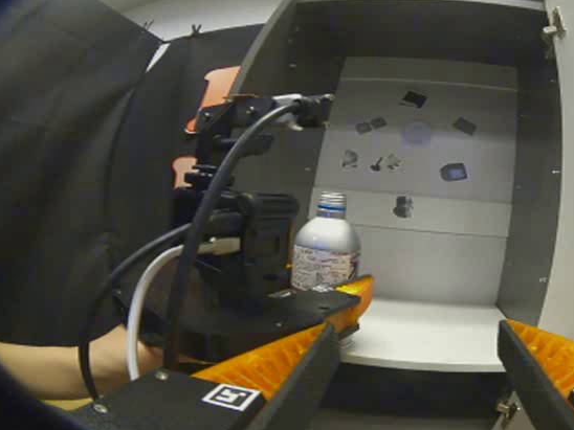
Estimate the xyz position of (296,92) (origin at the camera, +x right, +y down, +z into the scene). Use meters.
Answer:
(0.005, -0.225, 0.518)

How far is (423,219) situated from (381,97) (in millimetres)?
302

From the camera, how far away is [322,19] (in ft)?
1.642

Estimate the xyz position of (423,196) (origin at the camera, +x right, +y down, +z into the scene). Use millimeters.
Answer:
(258, -40, 592)

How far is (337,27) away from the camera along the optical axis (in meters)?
0.529

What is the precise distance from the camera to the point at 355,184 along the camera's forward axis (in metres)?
0.649

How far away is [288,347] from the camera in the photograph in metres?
0.128

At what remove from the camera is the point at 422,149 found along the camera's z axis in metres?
0.597

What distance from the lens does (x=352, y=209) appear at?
649 mm

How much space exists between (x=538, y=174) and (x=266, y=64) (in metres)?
0.423

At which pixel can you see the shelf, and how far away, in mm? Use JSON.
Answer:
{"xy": [424, 338], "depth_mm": 398}

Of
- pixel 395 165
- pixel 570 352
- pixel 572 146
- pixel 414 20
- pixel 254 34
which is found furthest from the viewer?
pixel 254 34

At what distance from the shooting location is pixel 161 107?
115.9 centimetres

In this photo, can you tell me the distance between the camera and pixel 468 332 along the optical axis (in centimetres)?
40.5

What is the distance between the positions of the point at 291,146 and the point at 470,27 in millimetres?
389

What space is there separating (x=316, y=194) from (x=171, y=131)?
721mm

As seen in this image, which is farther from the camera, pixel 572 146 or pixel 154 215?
pixel 154 215

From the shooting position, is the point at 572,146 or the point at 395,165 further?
the point at 395,165
